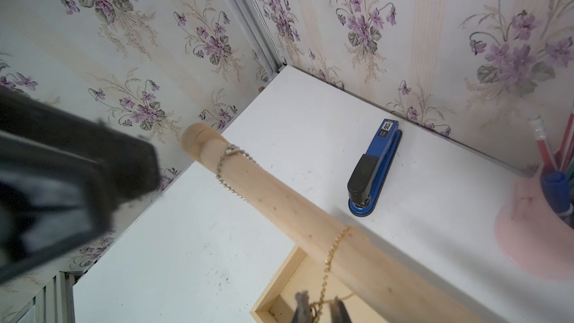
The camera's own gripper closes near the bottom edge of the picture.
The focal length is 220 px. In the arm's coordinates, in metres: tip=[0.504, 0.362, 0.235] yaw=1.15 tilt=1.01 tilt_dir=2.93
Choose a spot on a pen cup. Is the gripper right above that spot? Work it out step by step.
Pen cup: pixel (540, 243)
Spot straight below the gripper: (373, 318)
Offset right in the image ≈ 0.164 m
Offset up in the image ≈ 0.056 m
Image right, in the arm's axes = (cos(yaw), sin(yaw)) = (cos(1.15), sin(1.15)) = (0.408, 0.913)
Image up, in the arm's axes = (-sin(yaw), cos(yaw)) = (-0.913, 0.408)
Move = offset right × image right + offset up × image up = 0.164 × (0.408, 0.913) + 0.056 × (-0.913, 0.408) = (0.016, 0.173) m
Target = tip + move = (0.504, 0.362) + (0.016, 0.173) = (0.520, 0.535) m
Length of the move = √(0.016² + 0.173²) = 0.174 m
Lined up (within 0.02 m)? 0.174 ≥ 0.02, so no
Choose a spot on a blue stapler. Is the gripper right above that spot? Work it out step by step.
Blue stapler: pixel (367, 178)
Spot straight below the gripper: (373, 318)
Offset right in the image ≈ 0.016 m, after correcting for the viewing angle (in raw pixels, the point is left of the landing spot)
Offset up in the image ≈ 0.157 m
Image right, in the arm's axes = (cos(yaw), sin(yaw)) = (cos(1.15), sin(1.15)) = (0.408, 0.913)
Image up, in the arm's axes = (-sin(yaw), cos(yaw)) = (-0.913, 0.408)
Move = offset right × image right + offset up × image up = 0.016 × (0.408, 0.913) + 0.157 × (-0.913, 0.408) = (-0.137, 0.079) m
Target = tip + move = (0.504, 0.362) + (-0.137, 0.079) = (0.367, 0.441) m
Length of the move = √((-0.137)² + 0.079²) = 0.158 m
Lined up (within 0.02 m)? 0.158 ≥ 0.02, so no
